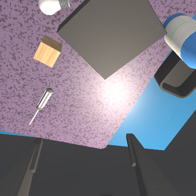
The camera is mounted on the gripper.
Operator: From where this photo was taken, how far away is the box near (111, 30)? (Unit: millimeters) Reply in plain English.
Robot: The estimated depth of the box near (111, 30) from the camera is 264 millimeters.
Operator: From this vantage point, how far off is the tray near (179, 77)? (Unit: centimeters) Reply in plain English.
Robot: The tray near (179, 77) sits 36.4 centimeters from the camera.
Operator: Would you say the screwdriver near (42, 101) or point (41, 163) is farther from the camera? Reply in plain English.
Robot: Of the screwdriver near (42, 101) and point (41, 163), the one farther from the camera is point (41, 163).
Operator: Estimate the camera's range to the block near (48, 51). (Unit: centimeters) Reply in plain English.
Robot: The block near (48, 51) has a depth from the camera of 28.1 centimeters.
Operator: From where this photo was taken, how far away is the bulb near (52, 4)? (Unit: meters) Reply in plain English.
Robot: From where the picture was taken, the bulb near (52, 4) is about 0.249 meters away.
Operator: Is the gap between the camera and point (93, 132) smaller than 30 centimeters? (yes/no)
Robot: no
